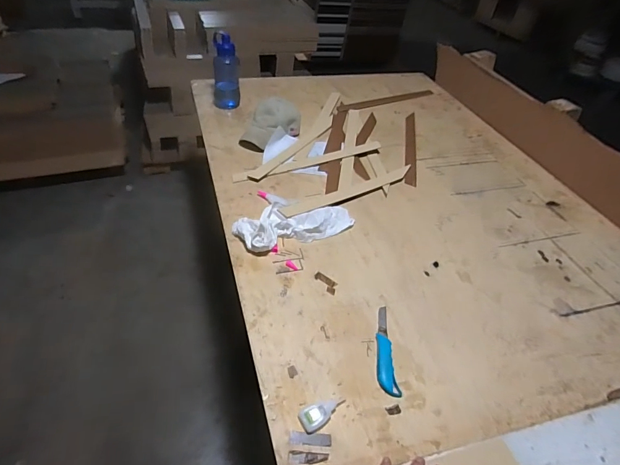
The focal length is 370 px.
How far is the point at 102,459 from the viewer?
3.955 feet

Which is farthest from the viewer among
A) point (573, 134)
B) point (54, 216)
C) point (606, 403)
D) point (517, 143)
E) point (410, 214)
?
point (54, 216)

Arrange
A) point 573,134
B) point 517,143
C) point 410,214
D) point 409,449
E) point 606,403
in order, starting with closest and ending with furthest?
point 409,449 → point 606,403 → point 410,214 → point 573,134 → point 517,143

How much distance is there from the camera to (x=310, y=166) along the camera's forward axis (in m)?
1.273

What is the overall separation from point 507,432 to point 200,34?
2.136m

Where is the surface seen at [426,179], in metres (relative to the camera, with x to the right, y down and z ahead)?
(0.387, -0.184, 1.299)

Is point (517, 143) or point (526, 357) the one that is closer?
point (526, 357)

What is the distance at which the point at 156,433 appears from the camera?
1311mm

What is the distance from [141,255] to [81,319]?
490 millimetres

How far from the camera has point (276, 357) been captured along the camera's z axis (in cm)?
77.1

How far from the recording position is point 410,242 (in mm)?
1097

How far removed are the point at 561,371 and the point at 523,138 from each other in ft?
3.126

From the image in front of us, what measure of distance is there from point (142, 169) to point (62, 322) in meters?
1.078

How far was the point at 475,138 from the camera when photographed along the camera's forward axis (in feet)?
5.043

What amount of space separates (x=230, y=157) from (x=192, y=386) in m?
0.950

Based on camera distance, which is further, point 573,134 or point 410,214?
point 573,134

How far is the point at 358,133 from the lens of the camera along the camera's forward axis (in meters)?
1.469

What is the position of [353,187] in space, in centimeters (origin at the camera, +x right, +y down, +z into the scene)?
(13.5, -14.8, 120.5)

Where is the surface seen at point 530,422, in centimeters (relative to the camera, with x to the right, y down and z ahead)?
(41.9, 36.5, 75.3)

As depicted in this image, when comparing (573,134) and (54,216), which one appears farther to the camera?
(54,216)

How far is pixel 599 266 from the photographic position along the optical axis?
1.124 meters

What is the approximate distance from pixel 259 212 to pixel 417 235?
1.555ft

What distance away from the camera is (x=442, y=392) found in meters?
0.776
